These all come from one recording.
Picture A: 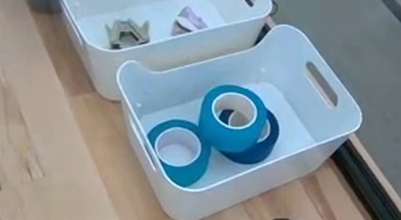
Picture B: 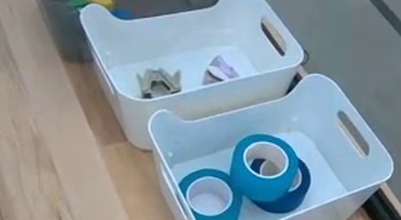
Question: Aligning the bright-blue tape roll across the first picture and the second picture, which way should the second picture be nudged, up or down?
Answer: Up.

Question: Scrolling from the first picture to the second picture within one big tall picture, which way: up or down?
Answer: Up.

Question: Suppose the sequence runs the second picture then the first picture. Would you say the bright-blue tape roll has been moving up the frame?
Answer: Yes.

